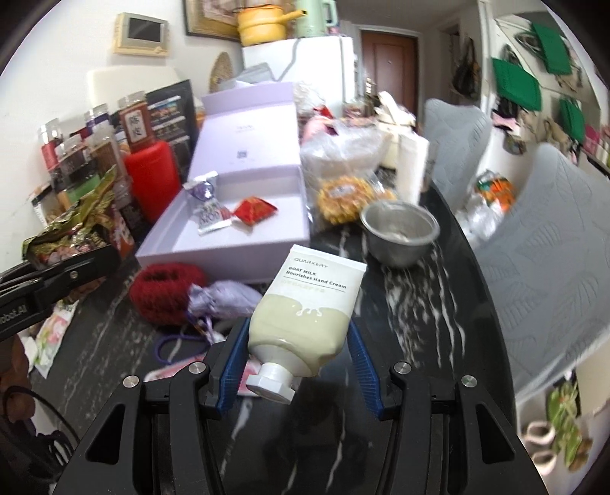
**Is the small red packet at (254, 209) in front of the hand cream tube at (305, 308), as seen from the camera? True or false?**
False.

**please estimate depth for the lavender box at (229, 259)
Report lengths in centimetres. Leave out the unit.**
25.2

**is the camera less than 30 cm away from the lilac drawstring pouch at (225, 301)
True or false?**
True.

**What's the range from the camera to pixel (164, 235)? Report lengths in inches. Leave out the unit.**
12.4

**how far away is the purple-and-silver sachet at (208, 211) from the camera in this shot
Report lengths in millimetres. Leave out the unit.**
356

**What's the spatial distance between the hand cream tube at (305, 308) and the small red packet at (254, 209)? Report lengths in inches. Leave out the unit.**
10.4

